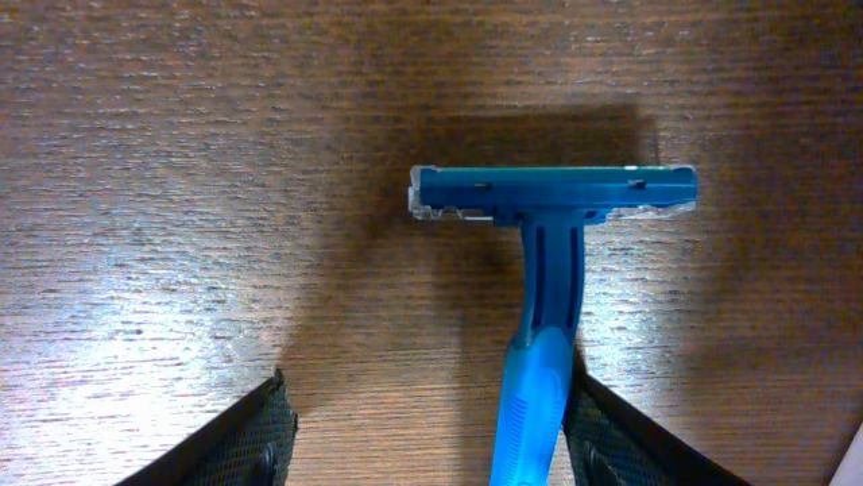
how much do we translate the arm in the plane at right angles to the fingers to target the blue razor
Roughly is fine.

Right: 2 centimeters, then up: 3 centimeters

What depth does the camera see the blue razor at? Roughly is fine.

Roughly 7 centimeters

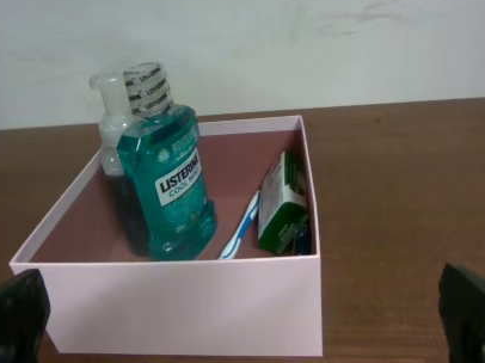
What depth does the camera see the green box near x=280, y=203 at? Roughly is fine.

Roughly 32 centimeters

